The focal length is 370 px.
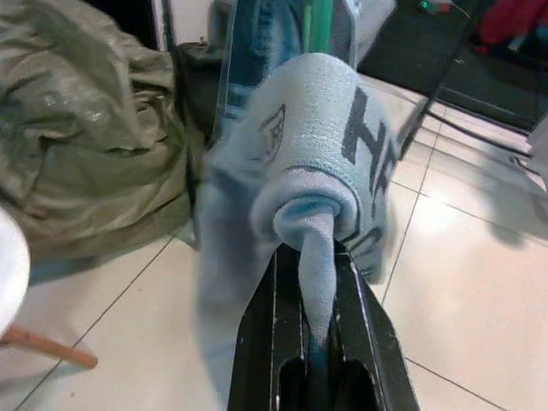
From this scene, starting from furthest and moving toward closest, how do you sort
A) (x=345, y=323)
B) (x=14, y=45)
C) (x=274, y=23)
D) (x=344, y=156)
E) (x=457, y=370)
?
(x=457, y=370)
(x=14, y=45)
(x=274, y=23)
(x=344, y=156)
(x=345, y=323)

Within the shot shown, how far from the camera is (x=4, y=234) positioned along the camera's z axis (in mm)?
490

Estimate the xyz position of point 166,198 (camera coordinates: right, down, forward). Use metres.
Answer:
(-0.255, -0.016, 0.867)

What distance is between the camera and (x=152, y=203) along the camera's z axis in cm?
85.1

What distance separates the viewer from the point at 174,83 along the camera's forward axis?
32.92 inches

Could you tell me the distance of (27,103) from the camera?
706 mm

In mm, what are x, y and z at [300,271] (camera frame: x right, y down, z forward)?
(5, 13, 74)

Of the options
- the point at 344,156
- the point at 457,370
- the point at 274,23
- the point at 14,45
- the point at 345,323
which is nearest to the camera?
the point at 345,323

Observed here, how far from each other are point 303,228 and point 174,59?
960 millimetres

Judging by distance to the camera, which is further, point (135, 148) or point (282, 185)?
point (135, 148)

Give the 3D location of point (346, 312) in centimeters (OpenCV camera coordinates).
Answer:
(1.4, 2.1, 7.0)

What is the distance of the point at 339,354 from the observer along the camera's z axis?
66 millimetres

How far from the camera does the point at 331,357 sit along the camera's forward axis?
68 millimetres

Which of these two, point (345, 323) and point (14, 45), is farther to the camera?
point (14, 45)

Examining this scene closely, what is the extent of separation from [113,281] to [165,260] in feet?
0.442

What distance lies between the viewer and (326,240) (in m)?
0.074

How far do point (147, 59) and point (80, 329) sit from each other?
612mm

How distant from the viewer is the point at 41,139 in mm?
740

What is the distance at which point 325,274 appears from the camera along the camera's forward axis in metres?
0.072

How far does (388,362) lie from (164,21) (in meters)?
1.195

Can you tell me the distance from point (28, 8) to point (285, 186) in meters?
0.872

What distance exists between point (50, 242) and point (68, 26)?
0.448 meters
